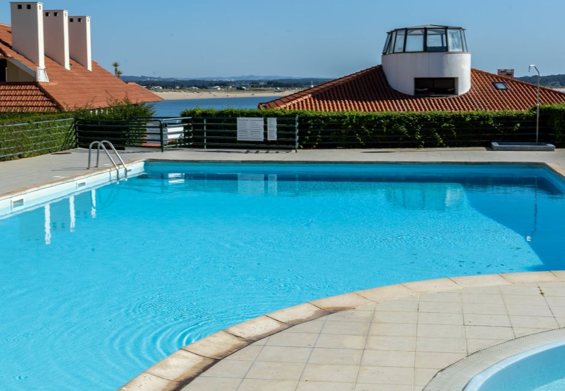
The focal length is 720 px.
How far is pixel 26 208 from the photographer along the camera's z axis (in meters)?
14.1

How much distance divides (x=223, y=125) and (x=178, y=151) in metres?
1.77

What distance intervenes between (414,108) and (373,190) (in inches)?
484

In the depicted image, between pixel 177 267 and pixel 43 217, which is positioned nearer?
pixel 177 267

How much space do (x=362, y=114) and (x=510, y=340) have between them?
16795 millimetres

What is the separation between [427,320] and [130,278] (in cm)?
467

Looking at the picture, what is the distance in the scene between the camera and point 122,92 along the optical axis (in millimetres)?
36010

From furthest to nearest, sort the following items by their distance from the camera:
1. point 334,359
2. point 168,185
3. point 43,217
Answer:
1. point 168,185
2. point 43,217
3. point 334,359

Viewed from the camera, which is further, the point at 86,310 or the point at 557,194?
the point at 557,194

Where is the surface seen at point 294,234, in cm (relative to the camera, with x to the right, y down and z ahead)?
(21, 66, 1218)

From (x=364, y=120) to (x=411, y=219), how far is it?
927cm

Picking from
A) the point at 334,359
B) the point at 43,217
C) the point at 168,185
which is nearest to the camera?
the point at 334,359

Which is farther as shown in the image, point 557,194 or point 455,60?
point 455,60

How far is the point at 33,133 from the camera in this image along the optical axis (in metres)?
20.5

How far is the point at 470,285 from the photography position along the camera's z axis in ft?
24.2

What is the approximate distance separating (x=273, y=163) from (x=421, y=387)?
14995mm

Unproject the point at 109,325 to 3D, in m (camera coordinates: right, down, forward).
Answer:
(-1.87, 1.41, 7.78)

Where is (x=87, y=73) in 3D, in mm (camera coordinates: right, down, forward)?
(-9817, -6170, 35961)

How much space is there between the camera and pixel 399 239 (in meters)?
11.7

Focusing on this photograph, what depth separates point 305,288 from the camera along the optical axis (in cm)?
912

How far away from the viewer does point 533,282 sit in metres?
7.45

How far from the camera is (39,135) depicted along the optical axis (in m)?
20.8

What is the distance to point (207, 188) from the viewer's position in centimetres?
1713
